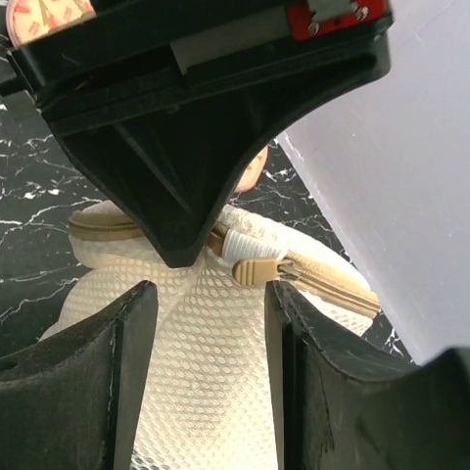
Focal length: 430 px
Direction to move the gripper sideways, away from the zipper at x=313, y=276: left.
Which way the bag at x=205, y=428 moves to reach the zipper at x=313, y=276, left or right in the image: right.
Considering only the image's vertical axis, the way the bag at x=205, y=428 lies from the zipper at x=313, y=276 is down.
